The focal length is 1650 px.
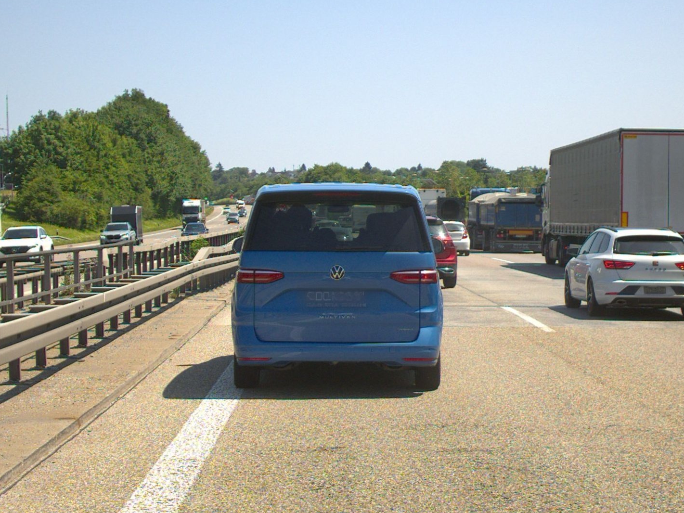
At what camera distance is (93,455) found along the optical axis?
35.4ft

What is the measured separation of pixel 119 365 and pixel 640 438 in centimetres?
626

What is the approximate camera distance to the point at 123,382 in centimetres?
1479

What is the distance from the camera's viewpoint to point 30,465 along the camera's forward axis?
9.91 metres

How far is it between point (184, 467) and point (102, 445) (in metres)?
1.20

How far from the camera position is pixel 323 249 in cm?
1408

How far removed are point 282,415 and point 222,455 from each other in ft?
6.93

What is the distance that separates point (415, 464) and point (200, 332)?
1062 cm

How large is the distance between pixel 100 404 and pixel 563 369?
580 centimetres

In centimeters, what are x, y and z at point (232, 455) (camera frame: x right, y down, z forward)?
(-72, 130, 1086)

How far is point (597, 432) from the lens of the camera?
12.1 metres

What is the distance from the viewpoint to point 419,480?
9.76 m

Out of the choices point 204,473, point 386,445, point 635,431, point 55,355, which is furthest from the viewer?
point 55,355

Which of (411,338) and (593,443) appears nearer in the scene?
(593,443)

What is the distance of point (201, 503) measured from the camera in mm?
8979

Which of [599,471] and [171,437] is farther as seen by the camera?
[171,437]

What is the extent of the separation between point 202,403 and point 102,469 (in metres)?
3.72

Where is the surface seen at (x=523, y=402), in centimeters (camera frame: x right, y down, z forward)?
(155, 124, 1409)

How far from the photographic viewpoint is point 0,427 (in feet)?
38.2

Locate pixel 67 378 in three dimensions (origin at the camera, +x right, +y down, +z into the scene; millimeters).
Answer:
(-2508, 1102, 15091)

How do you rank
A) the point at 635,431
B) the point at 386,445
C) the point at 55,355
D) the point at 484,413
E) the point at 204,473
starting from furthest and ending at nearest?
the point at 55,355
the point at 484,413
the point at 635,431
the point at 386,445
the point at 204,473

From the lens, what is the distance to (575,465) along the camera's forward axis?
411 inches

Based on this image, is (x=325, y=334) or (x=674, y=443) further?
(x=325, y=334)
